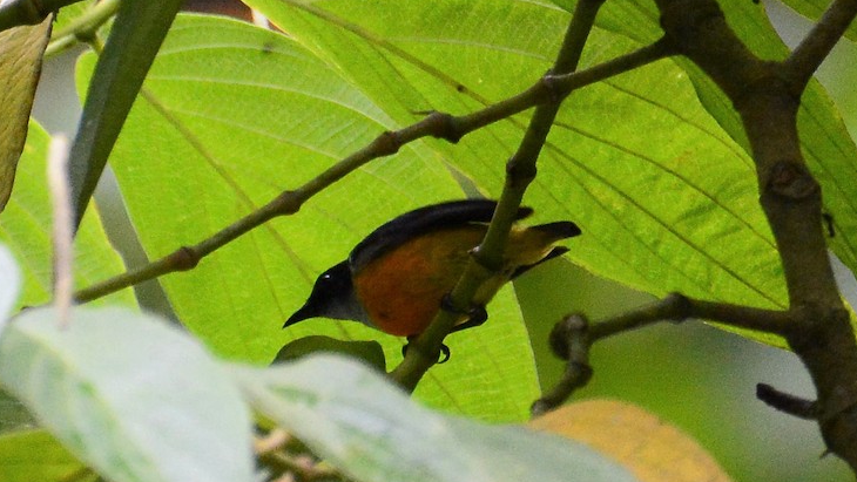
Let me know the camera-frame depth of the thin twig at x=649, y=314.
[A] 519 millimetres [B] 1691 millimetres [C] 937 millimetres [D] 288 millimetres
A
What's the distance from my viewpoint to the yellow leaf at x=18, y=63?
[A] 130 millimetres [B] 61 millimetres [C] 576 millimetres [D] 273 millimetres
C
